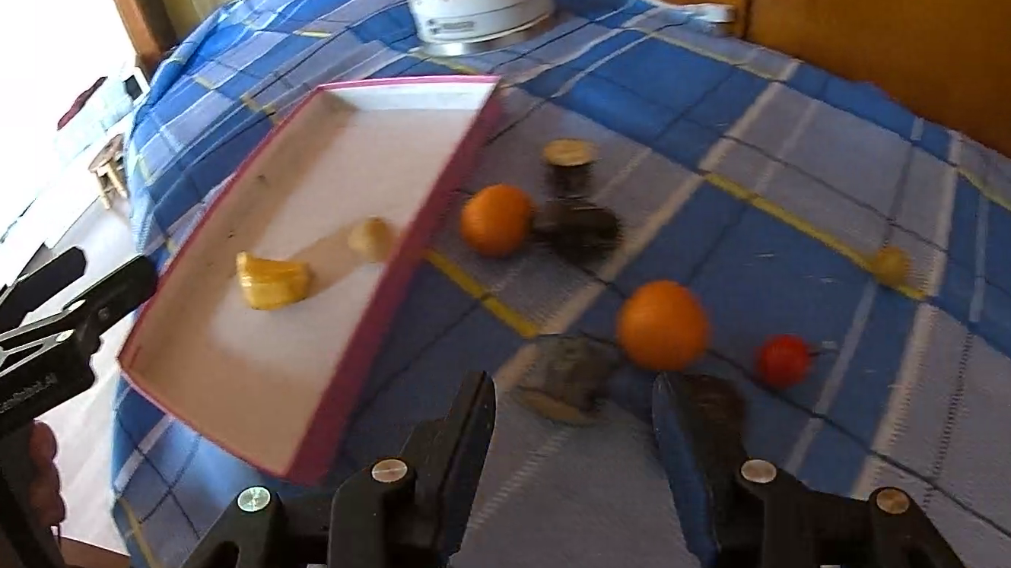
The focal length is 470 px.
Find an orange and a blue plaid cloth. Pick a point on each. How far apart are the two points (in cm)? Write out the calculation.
Orange: pixel (660, 324), depth ≈ 19.6 cm
Blue plaid cloth: pixel (956, 407), depth ≈ 18.2 cm
Offset in the image plane ≈ 18.1 cm
Depth offset = 19.6 - 18.2 = 1.4 cm
Straight-line distance = √(offset in the image plane² + depth offset²) = √(18.1² + 1.4²) = 18.2 cm
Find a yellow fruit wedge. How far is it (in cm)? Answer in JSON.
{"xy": [268, 283], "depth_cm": 22.7}
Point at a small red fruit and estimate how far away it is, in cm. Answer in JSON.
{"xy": [783, 362], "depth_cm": 19.5}
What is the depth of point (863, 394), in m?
0.197
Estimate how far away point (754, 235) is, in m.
0.266
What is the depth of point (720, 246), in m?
0.263
